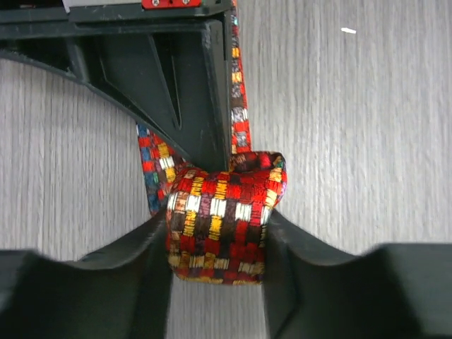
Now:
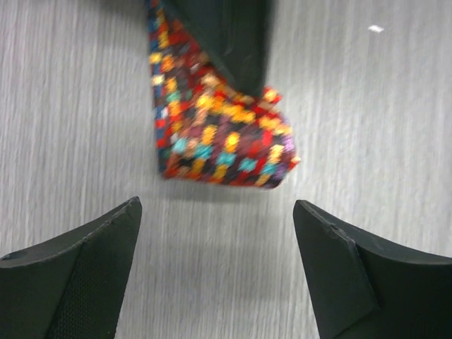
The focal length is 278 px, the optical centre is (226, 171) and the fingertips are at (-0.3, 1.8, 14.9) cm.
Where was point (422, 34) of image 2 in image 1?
[403, 32]
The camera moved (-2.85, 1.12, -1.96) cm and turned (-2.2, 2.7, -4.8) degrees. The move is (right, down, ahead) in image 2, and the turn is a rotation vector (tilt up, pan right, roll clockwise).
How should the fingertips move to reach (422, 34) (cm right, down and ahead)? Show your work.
In image 1: (403, 32)
Lens distortion: small
Corrected for the turn = (403, 32) rotated by (2.2, -2.7, 4.8) degrees = (399, 37)
Disparity in x = 399 - 422 = -23 px
Pixels from centre = 399 - 226 = 173 px
Depth = (focal length * move right - pixels from centre * move ahead) / disparity = (278 * (-2.85) - 173 * (-1.96)) / (-23) = (-792.3 - (-339.08)) / (-23) = -453.22 / (-23) = 19.7 cm
Right of the camera ~ 14.1 cm
Down from the camera ~ -9.8 cm
Offset = (right, down, depth) - fingertips = (14.1, -9.8, 19.7) - (-0.3, 1.8, 14.9) = (14.4, -11.6, 4.8) cm
Is that point where the fingertips would close? no
